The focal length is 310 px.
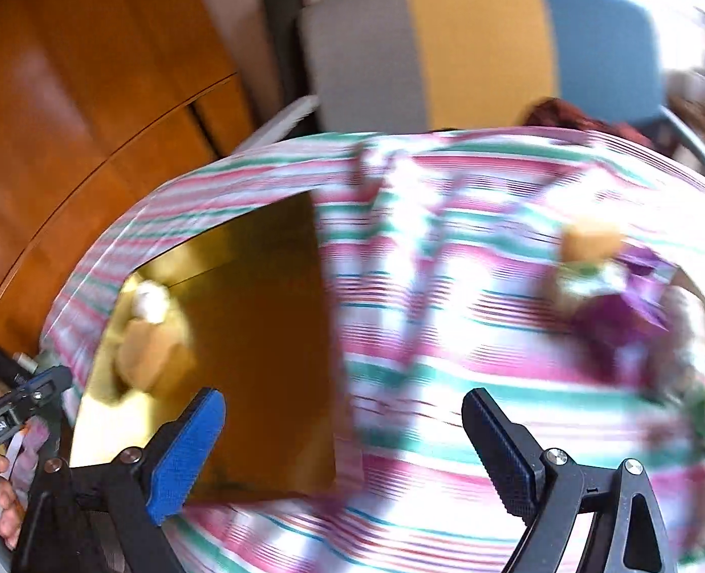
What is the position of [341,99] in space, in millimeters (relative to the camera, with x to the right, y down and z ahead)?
(-32, -613, 888)

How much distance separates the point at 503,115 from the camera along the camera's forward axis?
27.99 inches

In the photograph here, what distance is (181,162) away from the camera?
1.003m

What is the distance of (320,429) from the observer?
8.04 inches

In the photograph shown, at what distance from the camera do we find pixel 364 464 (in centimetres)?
17.7

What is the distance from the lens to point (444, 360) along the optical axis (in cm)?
19.8

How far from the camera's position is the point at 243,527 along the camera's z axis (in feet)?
0.521

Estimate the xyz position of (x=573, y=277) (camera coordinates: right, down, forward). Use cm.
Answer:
(16.8, -0.9, 19.3)

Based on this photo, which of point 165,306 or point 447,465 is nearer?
point 447,465

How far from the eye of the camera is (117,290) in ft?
1.429

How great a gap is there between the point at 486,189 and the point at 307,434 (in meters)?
0.309

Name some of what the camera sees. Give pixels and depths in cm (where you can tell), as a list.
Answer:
- purple packet [618,322]
- striped cloth [446,352]: 20.2 cm

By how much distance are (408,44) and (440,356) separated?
89.0 centimetres

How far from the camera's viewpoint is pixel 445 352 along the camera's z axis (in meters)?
0.202

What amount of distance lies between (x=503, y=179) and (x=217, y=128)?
3.875 ft

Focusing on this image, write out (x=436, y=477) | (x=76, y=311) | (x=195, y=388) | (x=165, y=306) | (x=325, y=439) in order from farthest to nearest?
1. (x=76, y=311)
2. (x=165, y=306)
3. (x=195, y=388)
4. (x=325, y=439)
5. (x=436, y=477)

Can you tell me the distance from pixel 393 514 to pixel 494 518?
62mm

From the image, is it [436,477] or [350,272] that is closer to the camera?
[436,477]
